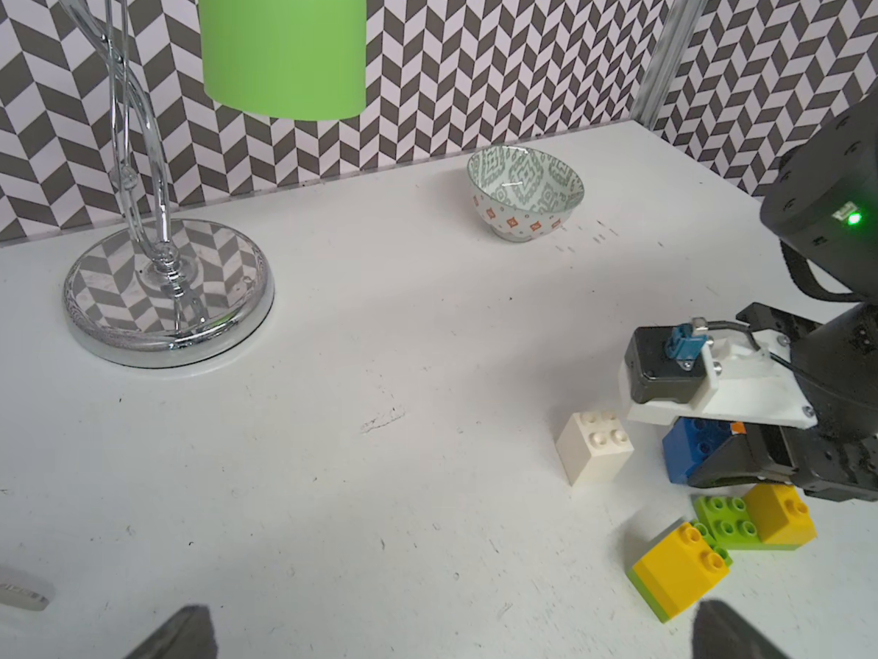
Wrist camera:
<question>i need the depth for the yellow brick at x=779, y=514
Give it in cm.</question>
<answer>30.2</answer>
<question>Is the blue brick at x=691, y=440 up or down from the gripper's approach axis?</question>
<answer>down</answer>
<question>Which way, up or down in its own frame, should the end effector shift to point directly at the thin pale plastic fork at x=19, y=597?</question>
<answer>down</answer>
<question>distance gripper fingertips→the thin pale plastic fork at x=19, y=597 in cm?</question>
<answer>25.1</answer>
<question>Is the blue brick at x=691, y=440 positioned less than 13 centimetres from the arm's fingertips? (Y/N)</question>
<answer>N.</answer>
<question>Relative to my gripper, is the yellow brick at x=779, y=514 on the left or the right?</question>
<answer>right</answer>
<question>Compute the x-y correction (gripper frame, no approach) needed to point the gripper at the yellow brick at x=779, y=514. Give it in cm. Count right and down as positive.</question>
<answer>[21.8, 14.3]</answer>
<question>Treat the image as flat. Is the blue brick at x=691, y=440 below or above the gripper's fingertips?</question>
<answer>Above.</answer>
